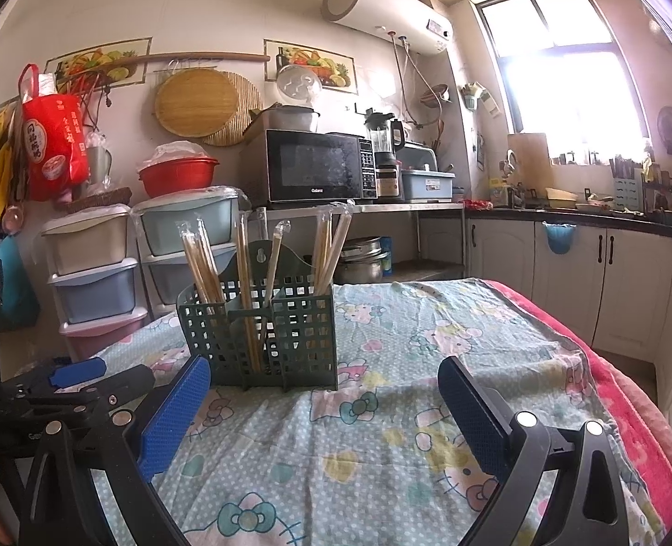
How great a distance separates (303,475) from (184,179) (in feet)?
2.841

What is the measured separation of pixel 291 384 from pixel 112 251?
2.479 feet

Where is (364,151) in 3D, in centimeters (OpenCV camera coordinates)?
(11.9, -49.6, 108.3)

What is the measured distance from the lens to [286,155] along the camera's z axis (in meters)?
0.896

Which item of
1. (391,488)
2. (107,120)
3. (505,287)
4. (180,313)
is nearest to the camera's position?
(391,488)

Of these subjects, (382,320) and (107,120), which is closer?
(382,320)

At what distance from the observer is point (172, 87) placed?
2.878 ft

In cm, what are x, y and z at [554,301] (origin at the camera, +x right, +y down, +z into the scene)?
(110.6, 13.1, 111.3)

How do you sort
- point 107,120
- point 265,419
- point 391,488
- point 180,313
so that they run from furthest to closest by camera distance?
point 107,120 → point 180,313 → point 265,419 → point 391,488

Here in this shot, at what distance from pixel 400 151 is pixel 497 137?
93.3 centimetres

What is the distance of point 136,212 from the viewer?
0.675m

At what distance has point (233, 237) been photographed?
0.876 meters

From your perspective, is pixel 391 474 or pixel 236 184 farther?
pixel 236 184

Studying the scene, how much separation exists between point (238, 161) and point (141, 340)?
36.91 inches

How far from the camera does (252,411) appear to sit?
25.2cm

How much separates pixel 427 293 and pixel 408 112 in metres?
1.586

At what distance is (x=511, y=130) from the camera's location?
1.583 meters

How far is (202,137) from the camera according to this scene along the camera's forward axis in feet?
3.260

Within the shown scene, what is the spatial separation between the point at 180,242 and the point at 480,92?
2.086 meters

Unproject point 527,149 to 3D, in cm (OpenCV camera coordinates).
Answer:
(132.0, -85.2, 147.9)

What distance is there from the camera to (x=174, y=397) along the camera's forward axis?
0.075 metres

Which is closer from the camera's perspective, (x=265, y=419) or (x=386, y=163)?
(x=265, y=419)

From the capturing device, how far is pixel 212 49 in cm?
95.1
